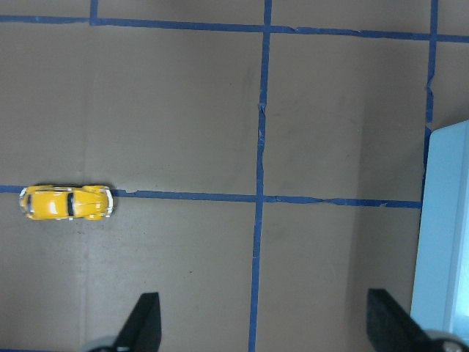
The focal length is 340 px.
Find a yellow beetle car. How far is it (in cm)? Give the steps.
Pixel: (49, 202)
Edge pixels: (20, 202), (113, 202)
Span in the image = 113 - 20 = 93 px
Actual span ≈ 12.9 cm
Distance from the camera = focal length * actual span / span in the image = 340 * 12.9 / 93 = 47.2 cm
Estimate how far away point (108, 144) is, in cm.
48.2
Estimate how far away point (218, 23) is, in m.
0.475
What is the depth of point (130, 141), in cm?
48.2
